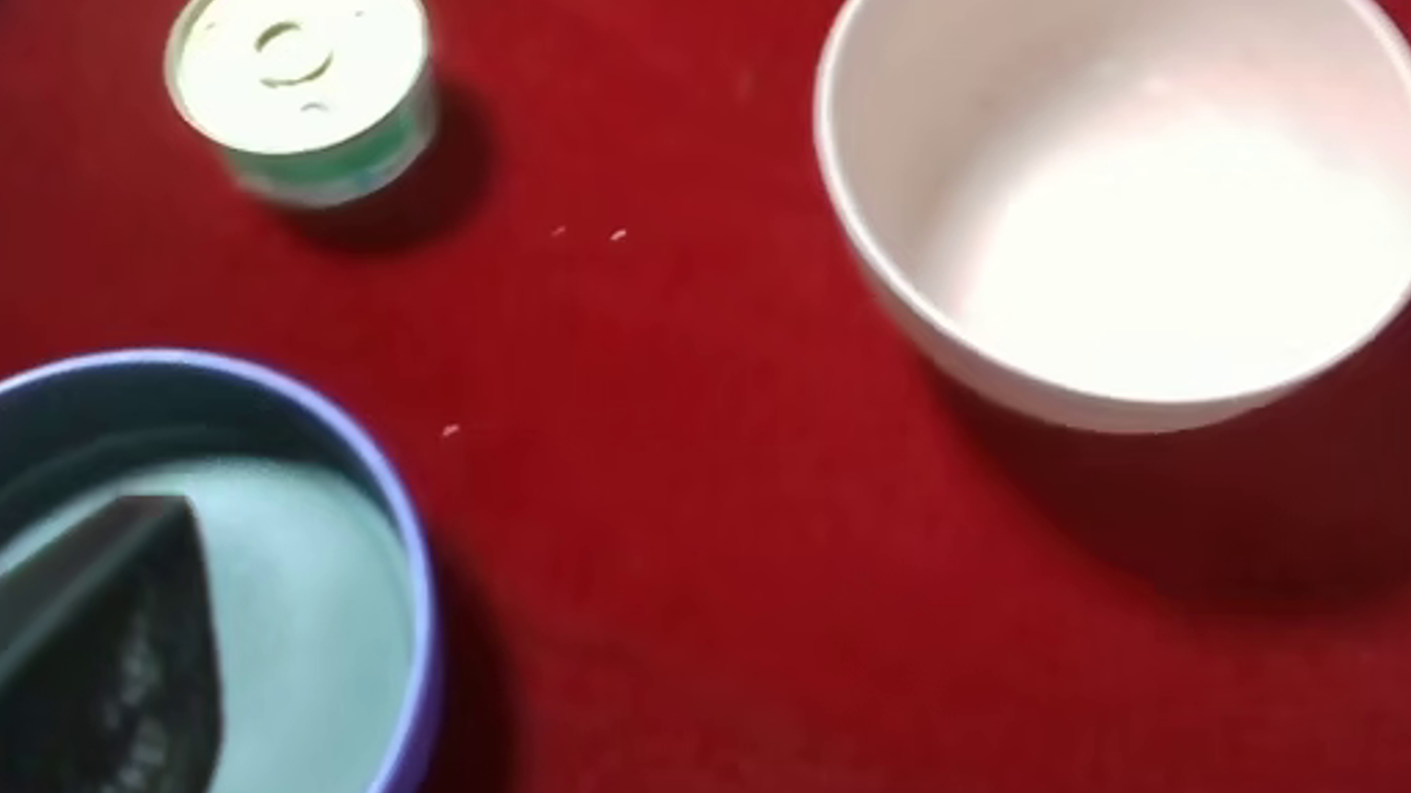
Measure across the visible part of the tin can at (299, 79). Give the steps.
True size ≈ 6.5 cm
Endpoints: (185, 118), (428, 37)
Size in the image = sqrt((428 - 185)^2 + (118 - 37)^2) = 256 px
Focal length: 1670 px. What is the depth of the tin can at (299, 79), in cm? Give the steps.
Depth = focal length * true size / size in the image = 1670 * 6.5 / 256 = 42.4 cm
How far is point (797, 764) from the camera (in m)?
0.386
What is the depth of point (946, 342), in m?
0.373
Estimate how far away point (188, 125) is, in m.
0.470
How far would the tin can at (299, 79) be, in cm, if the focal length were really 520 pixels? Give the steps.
Depth = focal length * true size / size in the image = 520 * 6.5 / 256 = 13.2 cm
